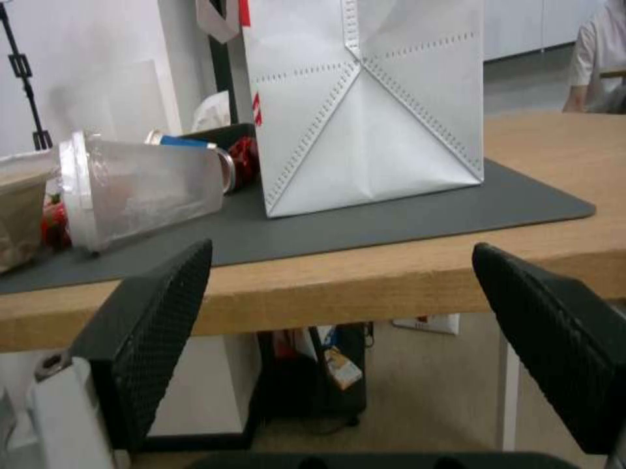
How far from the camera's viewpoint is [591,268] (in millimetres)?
142

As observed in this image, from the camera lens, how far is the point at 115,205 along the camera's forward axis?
11.45 inches

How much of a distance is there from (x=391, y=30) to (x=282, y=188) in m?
0.133

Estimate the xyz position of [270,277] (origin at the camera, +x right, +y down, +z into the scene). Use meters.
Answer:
(-0.024, 0.017, 0.182)

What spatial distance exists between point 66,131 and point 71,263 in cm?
81.8

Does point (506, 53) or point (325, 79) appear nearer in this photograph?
point (325, 79)

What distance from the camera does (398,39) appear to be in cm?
25.3

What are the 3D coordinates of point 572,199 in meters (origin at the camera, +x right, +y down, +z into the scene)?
(0.158, -0.018, 0.191)

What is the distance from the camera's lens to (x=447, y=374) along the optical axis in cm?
121.5

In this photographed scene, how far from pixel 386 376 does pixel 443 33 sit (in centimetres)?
115.8

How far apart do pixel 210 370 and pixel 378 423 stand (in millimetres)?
578

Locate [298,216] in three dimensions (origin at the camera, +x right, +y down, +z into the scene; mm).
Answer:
(-13, -15, 277)

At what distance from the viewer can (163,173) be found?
31.8 centimetres

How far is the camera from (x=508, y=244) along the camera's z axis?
0.520 feet

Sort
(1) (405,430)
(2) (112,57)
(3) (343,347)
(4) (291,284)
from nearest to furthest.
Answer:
(4) (291,284) < (2) (112,57) < (1) (405,430) < (3) (343,347)

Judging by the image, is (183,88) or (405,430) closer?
(183,88)

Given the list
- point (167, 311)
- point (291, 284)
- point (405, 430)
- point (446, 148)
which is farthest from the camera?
point (405, 430)

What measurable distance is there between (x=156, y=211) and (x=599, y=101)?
75.02 inches

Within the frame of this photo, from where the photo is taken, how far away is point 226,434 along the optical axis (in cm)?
109.2

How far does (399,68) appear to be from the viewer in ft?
0.845

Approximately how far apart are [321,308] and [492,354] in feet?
4.404

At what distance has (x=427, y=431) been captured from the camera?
1026mm

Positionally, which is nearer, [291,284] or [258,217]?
[291,284]
